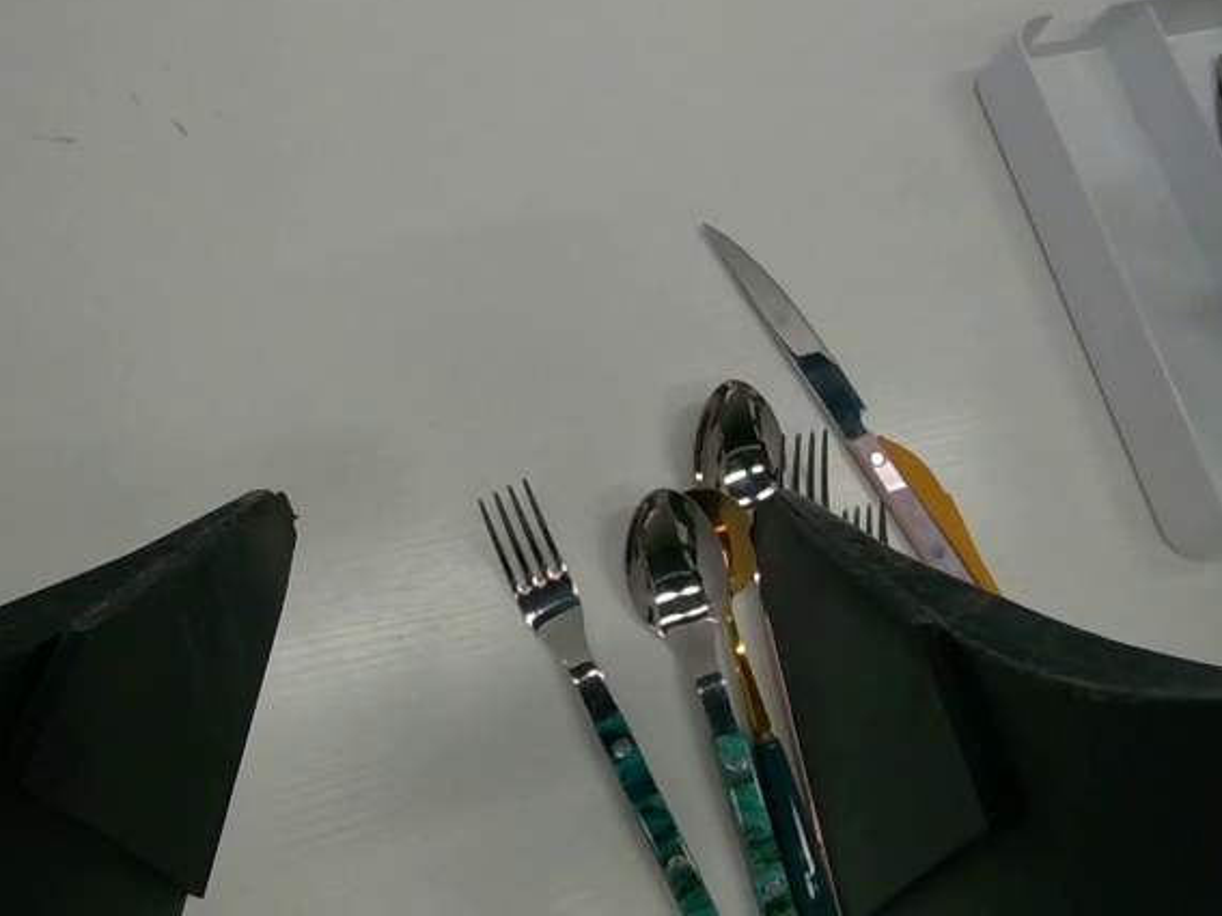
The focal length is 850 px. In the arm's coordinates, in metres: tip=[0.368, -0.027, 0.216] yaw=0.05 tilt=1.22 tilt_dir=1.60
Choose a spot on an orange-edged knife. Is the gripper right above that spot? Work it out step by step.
Orange-edged knife: at (901, 479)
Where the gripper would land: (510, 612)
Offset right in the picture: about 0.170 m
Offset up in the picture: about 0.056 m
Picture right, in the arm's axes = (cos(yaw), sin(yaw)) = (cos(0.05), sin(0.05)) = (0.999, 0.050)
Picture up, in the arm's axes = (-sin(yaw), cos(yaw)) = (-0.050, 0.999)
Move = offset right * picture right + offset up * picture up = 0.170 * (0.999, 0.050) + 0.056 * (-0.050, 0.999) = (0.167, 0.064) m
Goal = tip + move = (0.368, -0.027) + (0.167, 0.064) = (0.535, 0.037) m
Distance to move = sqrt(0.167^2 + 0.064^2) = 0.179 m
Lined up (within 0.02 m)? 0.179 >= 0.02, so no
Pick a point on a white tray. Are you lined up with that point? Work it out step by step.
White tray: at (1102, 108)
Where the gripper would land: (510, 612)
Offset right in the picture: about 0.301 m
Offset up in the picture: about 0.251 m
Picture right, in the arm's axes = (cos(yaw), sin(yaw)) = (cos(0.05), sin(0.05)) = (0.999, 0.050)
Picture up, in the arm's axes = (-sin(yaw), cos(yaw)) = (-0.050, 0.999)
Move = offset right * picture right + offset up * picture up = 0.301 * (0.999, 0.050) + 0.251 * (-0.050, 0.999) = (0.288, 0.266) m
Goal = tip + move = (0.368, -0.027) + (0.288, 0.266) = (0.656, 0.239) m
Distance to move = sqrt(0.288^2 + 0.266^2) = 0.392 m
Lined up (within 0.02 m)? 0.392 >= 0.02, so no
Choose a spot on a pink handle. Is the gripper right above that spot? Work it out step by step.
Pink handle: at (925, 537)
Where the gripper would land: (510, 612)
Offset right in the picture: about 0.178 m
Offset up in the picture: about 0.030 m
Picture right, in the arm's axes = (cos(yaw), sin(yaw)) = (cos(0.05), sin(0.05)) = (0.999, 0.050)
Picture up, in the arm's axes = (-sin(yaw), cos(yaw)) = (-0.050, 0.999)
Move = offset right * picture right + offset up * picture up = 0.178 * (0.999, 0.050) + 0.030 * (-0.050, 0.999) = (0.176, 0.039) m
Goal = tip + move = (0.368, -0.027) + (0.176, 0.039) = (0.544, 0.012) m
Distance to move = sqrt(0.176^2 + 0.039^2) = 0.180 m
Lined up (within 0.02 m)? 0.180 >= 0.02, so no
